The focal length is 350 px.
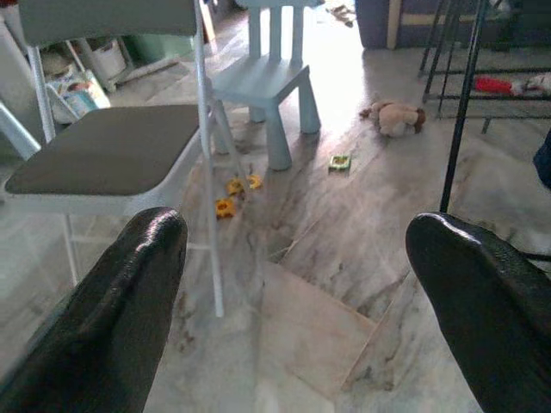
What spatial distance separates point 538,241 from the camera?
901mm

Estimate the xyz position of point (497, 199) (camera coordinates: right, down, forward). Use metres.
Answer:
(0.641, -0.018, 1.019)

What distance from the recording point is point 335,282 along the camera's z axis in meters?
0.893

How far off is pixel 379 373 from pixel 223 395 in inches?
13.07

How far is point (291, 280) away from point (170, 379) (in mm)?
363

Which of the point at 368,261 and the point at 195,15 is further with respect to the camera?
the point at 368,261

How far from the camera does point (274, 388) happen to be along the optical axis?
73.9cm

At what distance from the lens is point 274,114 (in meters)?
1.095

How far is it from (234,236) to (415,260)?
962mm

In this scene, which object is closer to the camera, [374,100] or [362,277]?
[362,277]

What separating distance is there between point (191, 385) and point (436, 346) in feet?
1.764

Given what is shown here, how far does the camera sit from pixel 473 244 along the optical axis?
7.6 cm

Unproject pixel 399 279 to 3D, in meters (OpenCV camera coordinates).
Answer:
(0.305, 0.185, 0.874)

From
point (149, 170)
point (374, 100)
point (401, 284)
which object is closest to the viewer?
point (149, 170)

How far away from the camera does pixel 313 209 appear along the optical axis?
1.077 metres

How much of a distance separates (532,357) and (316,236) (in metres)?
0.949

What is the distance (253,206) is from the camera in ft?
3.671

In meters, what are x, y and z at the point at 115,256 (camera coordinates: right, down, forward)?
(-0.034, 0.011, 0.074)

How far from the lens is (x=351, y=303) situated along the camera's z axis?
848mm

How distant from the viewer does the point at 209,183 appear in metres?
0.775

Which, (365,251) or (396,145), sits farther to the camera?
(396,145)

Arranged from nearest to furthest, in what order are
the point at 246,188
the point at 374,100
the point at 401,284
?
the point at 401,284
the point at 246,188
the point at 374,100

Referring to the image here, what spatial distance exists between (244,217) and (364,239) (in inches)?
14.59
